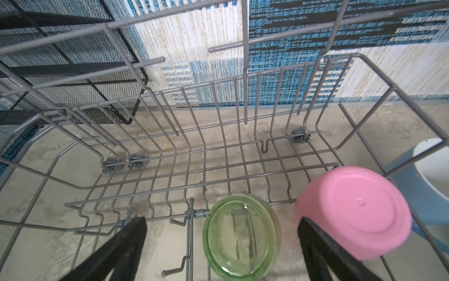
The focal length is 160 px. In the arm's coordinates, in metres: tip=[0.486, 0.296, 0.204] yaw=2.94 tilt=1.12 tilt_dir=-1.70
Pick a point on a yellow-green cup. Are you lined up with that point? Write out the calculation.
Yellow-green cup: pixel (240, 233)
Going straight down, the gripper lands at: (228, 239)
Offset right in the picture ≈ 0.011 m
Offset up in the picture ≈ 0.003 m
Picture right, in the arm's axes = (cos(yaw), sin(yaw)) = (cos(2.94), sin(2.94)) = (-0.980, 0.200)
Picture up, in the arm's axes = (-sin(yaw), cos(yaw)) = (-0.200, -0.980)
Move = offset right × picture right + offset up × picture up = 0.011 × (-0.980, 0.200) + 0.003 × (-0.200, -0.980) = (-0.011, -0.001) m
New position = tip + move = (0.486, 0.296) + (-0.011, -0.001) = (0.475, 0.295) m
Length of the move = √((-0.011)² + (-0.001)²) = 0.011 m
Lined up (within 0.02 m)? 0.011 < 0.02, so yes
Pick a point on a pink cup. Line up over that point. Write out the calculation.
Pink cup: pixel (354, 211)
Going straight down, the gripper lands at: (228, 239)
Offset right in the picture ≈ 0.099 m
Offset up in the picture ≈ 0.013 m
Picture right, in the arm's axes = (cos(yaw), sin(yaw)) = (cos(2.94), sin(2.94)) = (-0.980, 0.200)
Picture up, in the arm's axes = (-sin(yaw), cos(yaw)) = (-0.200, -0.980)
Move = offset right × picture right + offset up × picture up = 0.099 × (-0.980, 0.200) + 0.013 × (-0.200, -0.980) = (-0.100, 0.007) m
New position = tip + move = (0.486, 0.296) + (-0.100, 0.007) = (0.386, 0.303) m
Length of the move = √((-0.100)² + 0.007²) = 0.100 m
Lined up before the move (within 0.02 m)? 0.100 ≥ 0.02, so no
